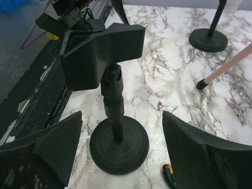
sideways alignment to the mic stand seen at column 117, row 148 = Left: 1 centimeter.
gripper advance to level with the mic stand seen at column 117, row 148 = 2 centimeters.
